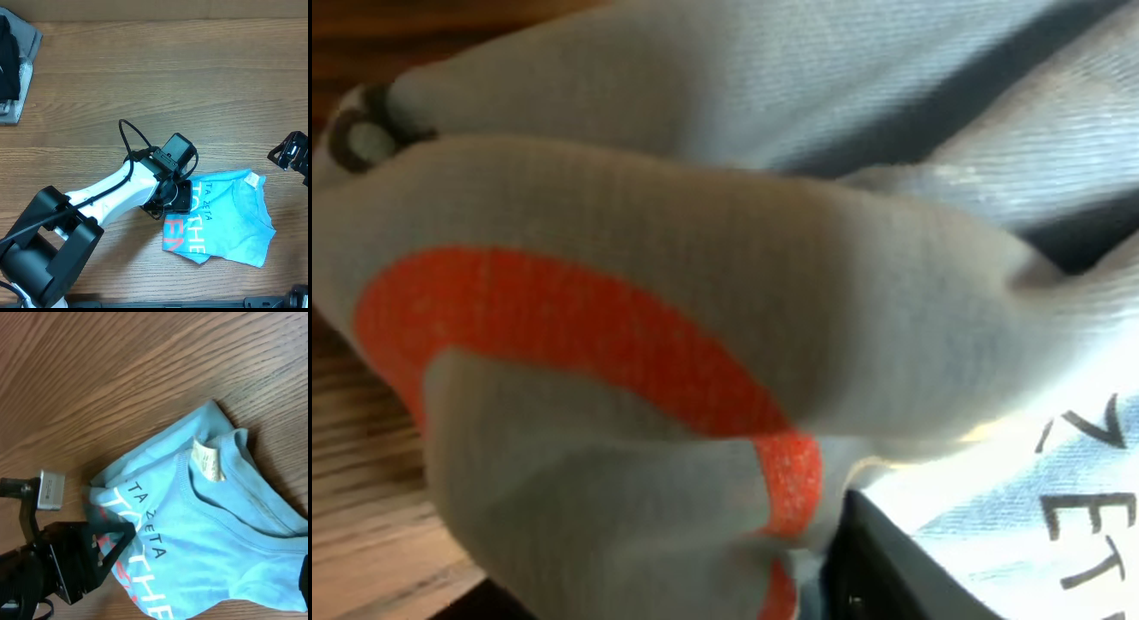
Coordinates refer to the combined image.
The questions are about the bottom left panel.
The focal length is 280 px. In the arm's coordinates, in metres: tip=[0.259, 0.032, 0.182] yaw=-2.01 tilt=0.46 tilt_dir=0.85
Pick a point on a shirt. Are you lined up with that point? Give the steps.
Shirt: at (225, 517)
Spot straight below the gripper: (260, 447)
Gap right in the picture ~ -0.021 m
Gap up in the picture ~ -0.062 m
Picture right, in the arm's axes = (cos(yaw), sin(yaw)) = (cos(-2.01), sin(-2.01)) = (-0.425, -0.905)
Picture up, in the arm's axes = (-sin(yaw), cos(yaw)) = (0.905, -0.425)
Move = gap right * picture right + gap up * picture up = -0.021 * (-0.425, -0.905) + (-0.062) * (0.905, -0.425) = (-0.047, 0.045) m
Goal = tip + move = (0.259, 0.032) + (-0.047, 0.045) = (0.212, 0.077) m
Distance to move = sqrt((-0.047)**2 + 0.045**2) = 0.065 m
Lined up (within 0.02 m)? 0.065 >= 0.02, so no
